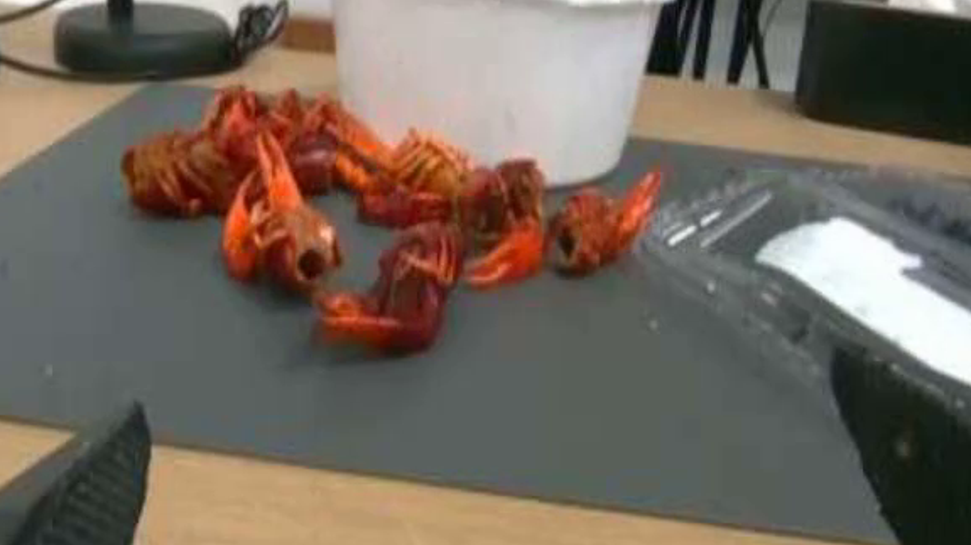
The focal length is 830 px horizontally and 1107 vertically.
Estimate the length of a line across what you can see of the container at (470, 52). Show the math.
Physical size ≈ 18.3 cm
Opposite edges: (334, 29), (638, 82)
Size in the image = √((638 - 334)² + (82 - 29)²) = 309 px
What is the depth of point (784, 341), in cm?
33.9
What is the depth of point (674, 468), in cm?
27.4
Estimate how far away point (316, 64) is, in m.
0.73
